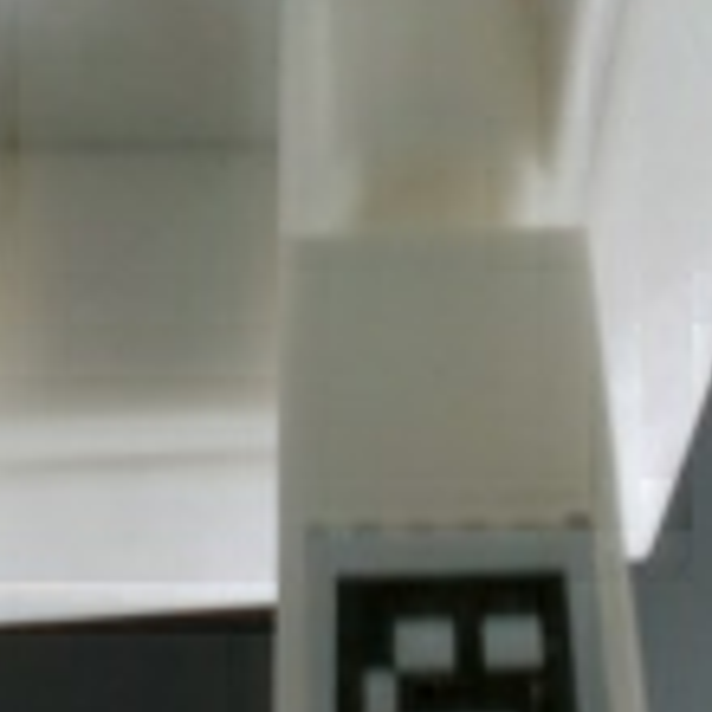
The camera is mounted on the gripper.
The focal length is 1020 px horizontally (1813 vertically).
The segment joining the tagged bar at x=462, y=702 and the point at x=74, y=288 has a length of 67 mm.
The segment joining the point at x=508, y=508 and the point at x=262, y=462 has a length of 44 mm.
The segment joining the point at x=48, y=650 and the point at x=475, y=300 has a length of 137 mm.
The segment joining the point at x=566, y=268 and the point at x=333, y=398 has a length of 25 mm.
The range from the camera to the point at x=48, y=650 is 210 mm.
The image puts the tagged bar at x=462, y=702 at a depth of 87 mm.
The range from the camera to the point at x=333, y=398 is 96 mm.
